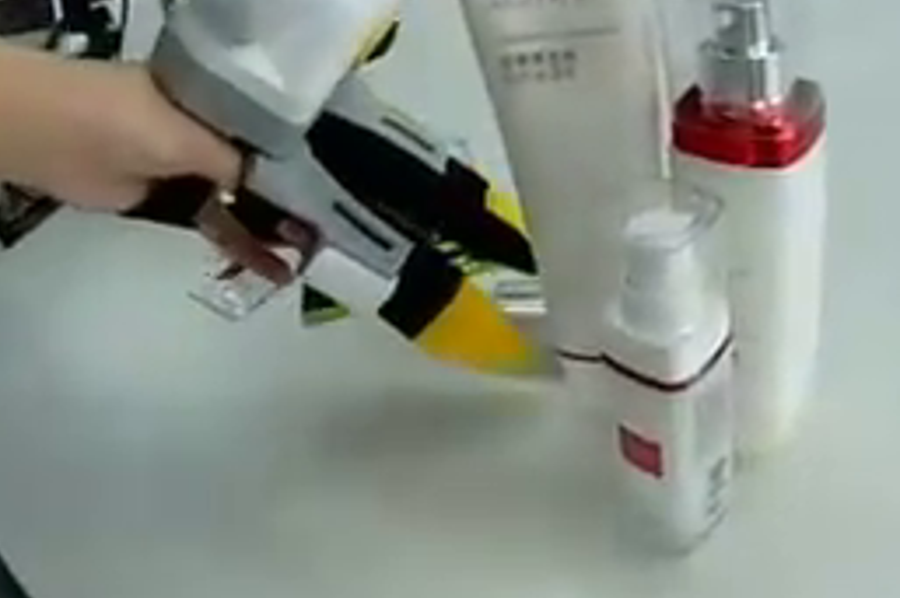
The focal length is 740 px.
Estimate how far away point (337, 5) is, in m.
0.212
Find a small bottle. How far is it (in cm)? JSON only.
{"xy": [667, 354], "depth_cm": 17.3}
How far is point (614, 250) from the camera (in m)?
0.228
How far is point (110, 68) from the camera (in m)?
0.235
